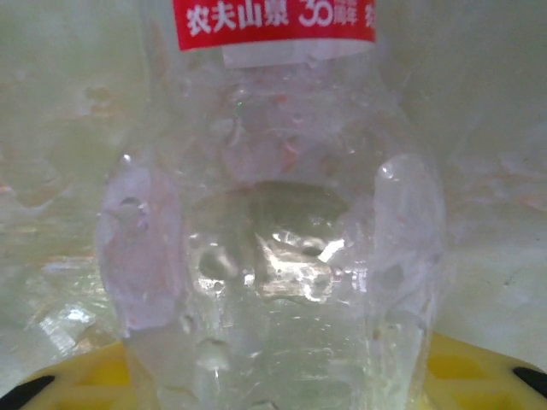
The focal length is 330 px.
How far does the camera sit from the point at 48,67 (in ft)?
0.340

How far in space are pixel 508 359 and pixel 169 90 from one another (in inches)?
4.41

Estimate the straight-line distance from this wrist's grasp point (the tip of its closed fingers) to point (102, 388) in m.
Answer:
0.047

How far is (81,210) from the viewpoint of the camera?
118mm

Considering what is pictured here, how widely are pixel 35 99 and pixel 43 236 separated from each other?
0.049 m

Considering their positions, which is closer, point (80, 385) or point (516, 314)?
point (80, 385)

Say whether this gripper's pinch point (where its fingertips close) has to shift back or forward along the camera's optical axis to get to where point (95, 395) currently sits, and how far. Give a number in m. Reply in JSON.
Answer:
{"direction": "back", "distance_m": 0.034}

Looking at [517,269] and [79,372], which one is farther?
[517,269]

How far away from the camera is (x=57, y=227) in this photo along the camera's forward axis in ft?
0.397

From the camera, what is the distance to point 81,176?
11.4 cm

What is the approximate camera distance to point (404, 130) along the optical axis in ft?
0.341

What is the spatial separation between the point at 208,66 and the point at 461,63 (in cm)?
7.6

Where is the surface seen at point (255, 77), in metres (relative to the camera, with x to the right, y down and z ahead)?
(-0.006, -0.040, 0.102)

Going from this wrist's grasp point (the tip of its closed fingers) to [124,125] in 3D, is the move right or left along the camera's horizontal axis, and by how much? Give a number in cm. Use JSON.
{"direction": "left", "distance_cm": 5.1}

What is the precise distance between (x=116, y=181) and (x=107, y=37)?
0.151 feet

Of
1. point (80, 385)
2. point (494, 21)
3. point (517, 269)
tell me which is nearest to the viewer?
point (80, 385)

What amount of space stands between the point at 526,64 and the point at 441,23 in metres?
0.028

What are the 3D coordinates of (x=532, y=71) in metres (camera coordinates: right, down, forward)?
(0.075, -0.039, 0.097)

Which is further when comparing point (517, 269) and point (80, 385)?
point (517, 269)

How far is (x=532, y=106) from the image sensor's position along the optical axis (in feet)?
0.327

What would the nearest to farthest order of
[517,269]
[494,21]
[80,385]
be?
[80,385]
[494,21]
[517,269]

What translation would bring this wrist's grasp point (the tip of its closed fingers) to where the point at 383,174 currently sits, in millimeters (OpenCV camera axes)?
(33, -47, 16)

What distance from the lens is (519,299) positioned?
0.120 meters

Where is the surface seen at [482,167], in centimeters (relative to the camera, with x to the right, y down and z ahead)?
(6.6, -1.2, 10.6)

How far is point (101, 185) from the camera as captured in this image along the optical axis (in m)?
0.115

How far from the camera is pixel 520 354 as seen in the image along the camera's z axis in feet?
0.416
